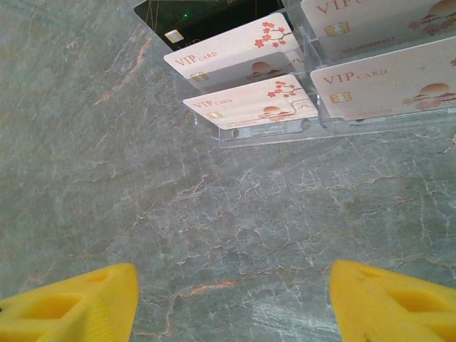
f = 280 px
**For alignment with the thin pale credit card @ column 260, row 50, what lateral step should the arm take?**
right: 1.7 centimeters

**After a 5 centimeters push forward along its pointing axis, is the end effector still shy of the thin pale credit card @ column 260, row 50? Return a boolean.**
true

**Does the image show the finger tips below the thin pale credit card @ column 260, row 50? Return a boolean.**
true

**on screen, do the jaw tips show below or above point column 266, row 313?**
above

